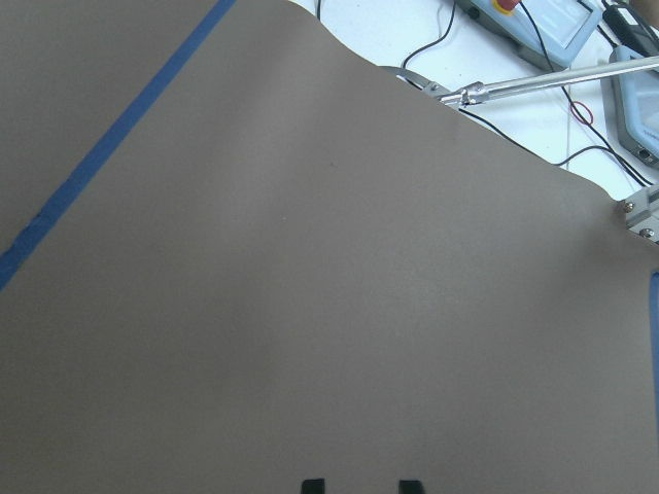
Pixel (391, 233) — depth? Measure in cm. 31.3 centimetres
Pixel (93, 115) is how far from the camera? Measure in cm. 27.1 centimetres
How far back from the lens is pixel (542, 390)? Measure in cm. 29.9 centimetres
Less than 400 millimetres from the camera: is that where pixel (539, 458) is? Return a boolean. true
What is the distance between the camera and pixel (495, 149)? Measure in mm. 393 millimetres
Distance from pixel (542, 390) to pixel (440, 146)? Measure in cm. 18.8 centimetres
